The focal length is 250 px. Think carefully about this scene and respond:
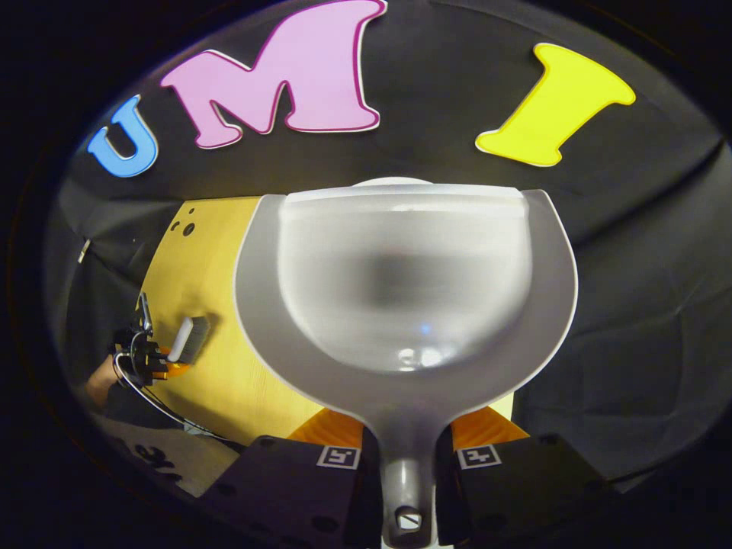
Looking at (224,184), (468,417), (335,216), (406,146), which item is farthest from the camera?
(224,184)

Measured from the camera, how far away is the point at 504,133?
0.260 metres

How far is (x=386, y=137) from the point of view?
0.336 metres

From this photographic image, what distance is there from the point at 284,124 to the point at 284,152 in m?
0.088

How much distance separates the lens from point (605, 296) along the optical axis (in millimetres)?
378

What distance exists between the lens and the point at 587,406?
0.358 m

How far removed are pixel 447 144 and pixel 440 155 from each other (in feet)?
0.120

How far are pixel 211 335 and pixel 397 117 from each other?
62.8cm

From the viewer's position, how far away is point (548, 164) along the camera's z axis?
287mm

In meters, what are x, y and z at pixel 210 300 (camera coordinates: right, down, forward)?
(-0.405, 0.071, 0.532)

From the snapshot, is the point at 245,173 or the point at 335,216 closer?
the point at 335,216

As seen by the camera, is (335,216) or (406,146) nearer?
(335,216)

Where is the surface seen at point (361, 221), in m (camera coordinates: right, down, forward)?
(-0.003, -0.038, 0.153)

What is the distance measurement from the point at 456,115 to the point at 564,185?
0.271 metres

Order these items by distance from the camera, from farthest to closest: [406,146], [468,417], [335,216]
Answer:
[406,146]
[335,216]
[468,417]

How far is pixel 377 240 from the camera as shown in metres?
0.151

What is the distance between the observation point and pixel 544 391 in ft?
1.717

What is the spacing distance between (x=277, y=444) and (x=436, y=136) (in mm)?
423

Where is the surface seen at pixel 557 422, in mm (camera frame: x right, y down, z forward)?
(567, 527, 441)

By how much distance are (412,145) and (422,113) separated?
0.268ft

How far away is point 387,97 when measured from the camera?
0.245 meters

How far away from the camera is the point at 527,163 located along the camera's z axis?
1.008 feet

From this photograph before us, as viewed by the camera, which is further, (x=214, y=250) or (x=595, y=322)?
(x=214, y=250)
